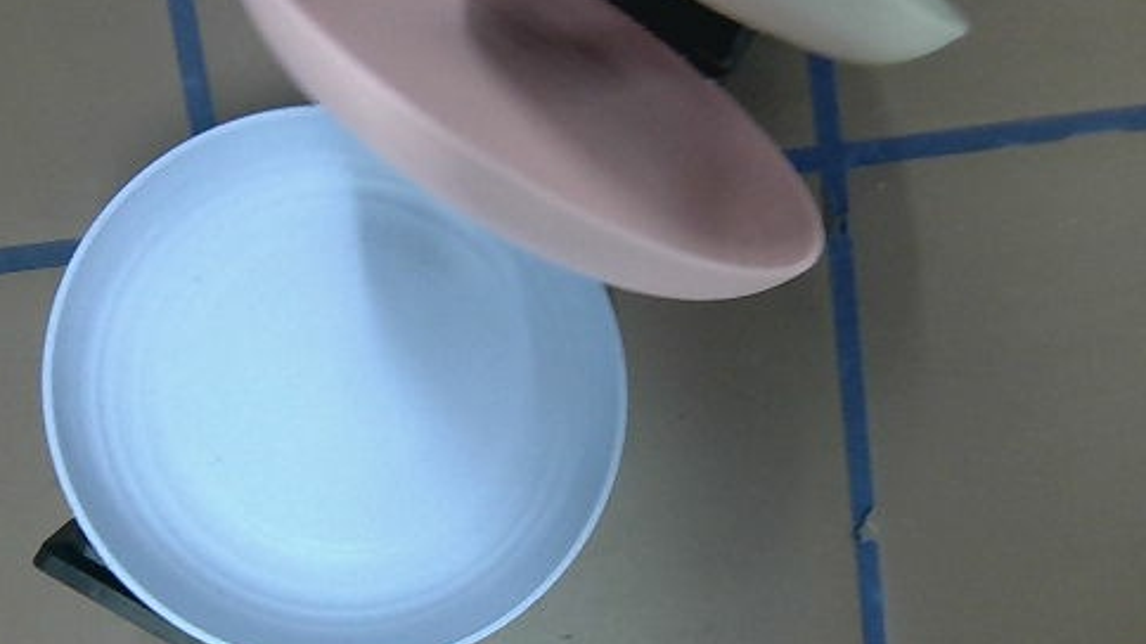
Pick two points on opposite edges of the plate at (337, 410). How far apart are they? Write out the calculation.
Actual size ≈ 19.8 cm
Opposite edges: (74, 259), (564, 565)
Size in pixels = √((564 − 74)² + (565 − 259)²) = 578 px
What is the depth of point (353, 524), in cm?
41.9
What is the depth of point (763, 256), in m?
0.312
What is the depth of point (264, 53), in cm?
42.0
